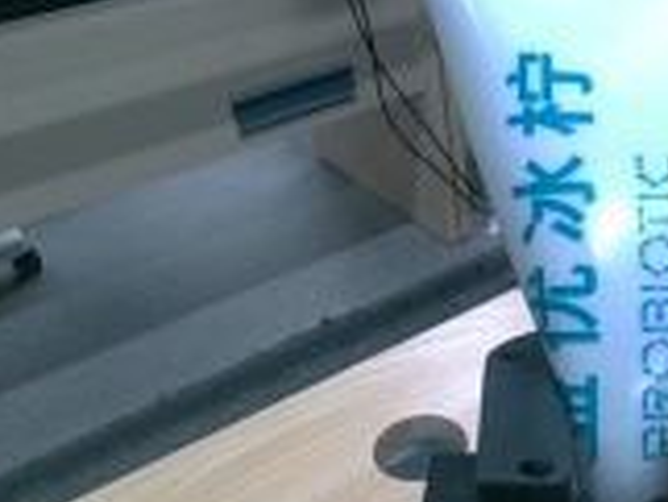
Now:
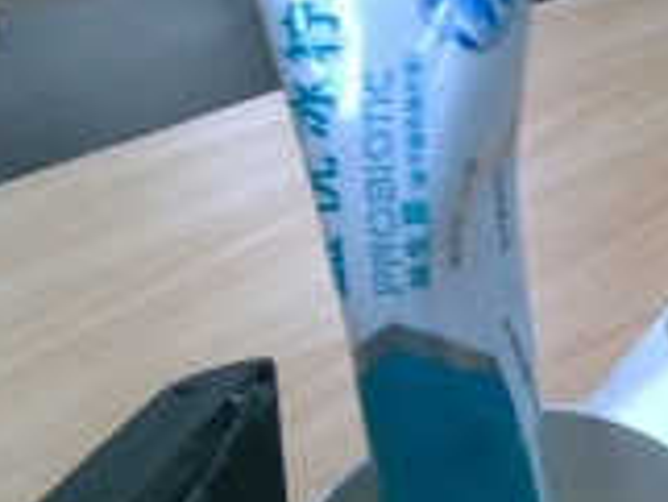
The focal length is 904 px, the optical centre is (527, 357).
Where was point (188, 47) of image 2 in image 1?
[258, 198]
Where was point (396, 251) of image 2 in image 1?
moved
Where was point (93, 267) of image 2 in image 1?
out of view
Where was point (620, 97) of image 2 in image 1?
hidden
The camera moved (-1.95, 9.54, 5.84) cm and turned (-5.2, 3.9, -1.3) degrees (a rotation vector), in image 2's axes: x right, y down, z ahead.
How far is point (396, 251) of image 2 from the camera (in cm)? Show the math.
Match in image 1: it moved, so can't triangulate
Depth by eye ≈ 11.6 cm
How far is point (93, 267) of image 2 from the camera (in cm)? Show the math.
Match in image 1: out of view, so can't triangulate
Depth by eye ≈ 35.1 cm
